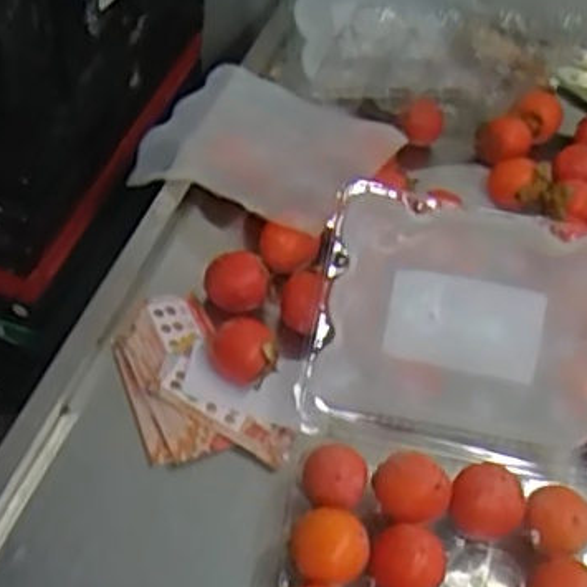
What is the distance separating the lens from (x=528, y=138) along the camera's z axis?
77.4 centimetres

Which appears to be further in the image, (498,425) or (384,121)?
(384,121)

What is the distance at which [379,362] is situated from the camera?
61.3cm

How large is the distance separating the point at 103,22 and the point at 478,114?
0.342m

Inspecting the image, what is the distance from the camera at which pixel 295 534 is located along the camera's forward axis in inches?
21.10

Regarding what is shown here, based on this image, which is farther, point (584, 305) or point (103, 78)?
point (103, 78)

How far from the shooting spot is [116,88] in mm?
821

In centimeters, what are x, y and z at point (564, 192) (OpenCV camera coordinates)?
(21.6, -8.1, 75.6)

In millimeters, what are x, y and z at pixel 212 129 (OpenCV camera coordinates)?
(-66, -132, 736)

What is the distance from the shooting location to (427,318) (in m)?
0.620

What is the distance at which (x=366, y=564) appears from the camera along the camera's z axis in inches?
20.99

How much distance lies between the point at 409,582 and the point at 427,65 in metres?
0.446

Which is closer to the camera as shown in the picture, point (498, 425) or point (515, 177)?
point (498, 425)

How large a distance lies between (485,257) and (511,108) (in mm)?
230

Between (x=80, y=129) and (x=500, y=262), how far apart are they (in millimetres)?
359

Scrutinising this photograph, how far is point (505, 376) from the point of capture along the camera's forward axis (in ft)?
2.047

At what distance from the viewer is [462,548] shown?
0.581m

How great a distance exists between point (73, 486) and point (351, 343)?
0.199 metres

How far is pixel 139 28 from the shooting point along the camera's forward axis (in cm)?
84.5

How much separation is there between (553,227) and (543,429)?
0.131 m

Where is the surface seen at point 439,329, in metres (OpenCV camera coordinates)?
(0.095, 0.024, 0.622)
